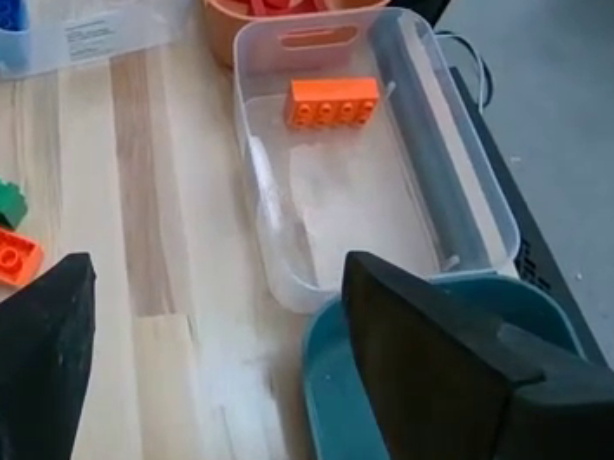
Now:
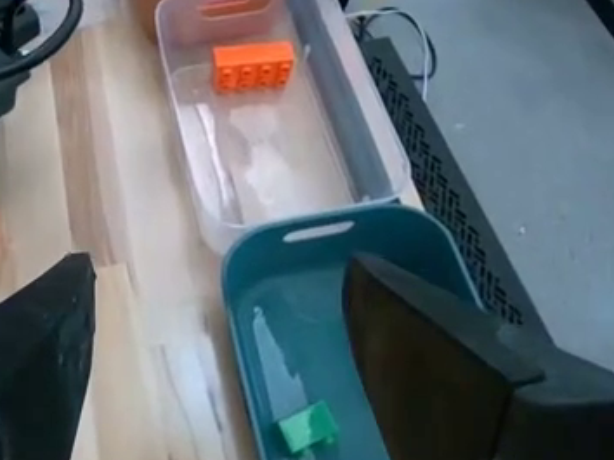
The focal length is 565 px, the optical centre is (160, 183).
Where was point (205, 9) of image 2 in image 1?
[286, 39]
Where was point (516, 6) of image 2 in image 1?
[581, 36]
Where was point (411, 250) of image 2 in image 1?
hidden
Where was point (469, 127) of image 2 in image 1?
[525, 161]
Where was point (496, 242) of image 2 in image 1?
[570, 297]
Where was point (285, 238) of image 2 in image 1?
hidden
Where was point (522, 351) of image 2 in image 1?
on the gripper
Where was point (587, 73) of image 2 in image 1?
out of view
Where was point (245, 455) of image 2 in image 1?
out of view
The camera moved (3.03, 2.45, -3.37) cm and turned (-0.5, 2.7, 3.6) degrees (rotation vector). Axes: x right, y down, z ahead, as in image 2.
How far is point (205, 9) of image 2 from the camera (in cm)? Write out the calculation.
Same point in image 1: (286, 39)
Lens distortion: small
Corrected for the turn = (286, 39) rotated by (0.5, -2.7, -3.6) degrees = (249, 28)
Disparity in x = 249 - 205 = 44 px
Pixels from centre = 249 - 160 = 89 px
Depth = (focal length * move right - pixels from centre * move ahead) / disparity = (565 * 3.03 - 89 * (-3.37)) / 44 = (1711.95 - (-299.93)) / 44 = 2011.88 / 44 = 45.7 cm
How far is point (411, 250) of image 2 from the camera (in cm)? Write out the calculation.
Same point in image 1: hidden, so can't triangulate
Estimated depth ~ 37.3 cm
